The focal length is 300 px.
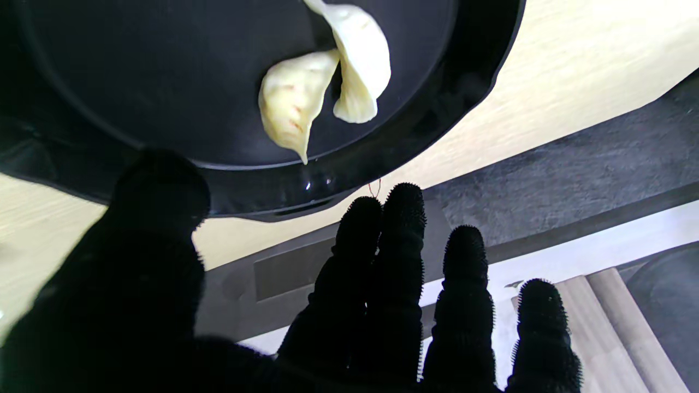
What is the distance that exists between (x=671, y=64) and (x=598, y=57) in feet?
0.564

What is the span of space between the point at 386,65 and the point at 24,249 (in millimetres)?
305

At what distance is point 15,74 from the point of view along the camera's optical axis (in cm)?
10.2

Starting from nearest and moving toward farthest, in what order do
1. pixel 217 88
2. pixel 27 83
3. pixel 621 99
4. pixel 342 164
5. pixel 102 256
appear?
pixel 102 256 < pixel 27 83 < pixel 217 88 < pixel 342 164 < pixel 621 99

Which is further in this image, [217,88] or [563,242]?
[563,242]

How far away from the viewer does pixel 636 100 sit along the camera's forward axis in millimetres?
417

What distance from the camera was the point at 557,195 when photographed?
17.85 inches

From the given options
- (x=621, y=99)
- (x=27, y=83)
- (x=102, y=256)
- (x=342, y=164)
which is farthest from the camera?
(x=621, y=99)

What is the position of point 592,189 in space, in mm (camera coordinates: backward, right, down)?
(-448, 356, -14)

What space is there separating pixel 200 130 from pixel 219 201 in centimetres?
5.5

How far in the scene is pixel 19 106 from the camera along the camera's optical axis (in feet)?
0.345

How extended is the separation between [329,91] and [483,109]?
167mm

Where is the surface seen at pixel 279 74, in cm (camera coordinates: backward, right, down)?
(-15.3, -4.0, -6.4)

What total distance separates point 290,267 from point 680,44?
52.3cm

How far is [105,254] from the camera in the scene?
0.176 feet

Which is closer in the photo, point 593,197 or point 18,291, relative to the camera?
point 18,291

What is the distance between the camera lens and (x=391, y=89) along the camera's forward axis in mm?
204

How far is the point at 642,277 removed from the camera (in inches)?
15.88

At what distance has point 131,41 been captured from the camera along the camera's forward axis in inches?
4.67

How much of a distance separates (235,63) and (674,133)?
1.985 feet

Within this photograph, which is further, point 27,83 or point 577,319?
point 577,319

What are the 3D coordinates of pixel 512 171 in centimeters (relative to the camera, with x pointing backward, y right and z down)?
(-47.3, 24.6, -4.3)

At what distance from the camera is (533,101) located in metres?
0.307
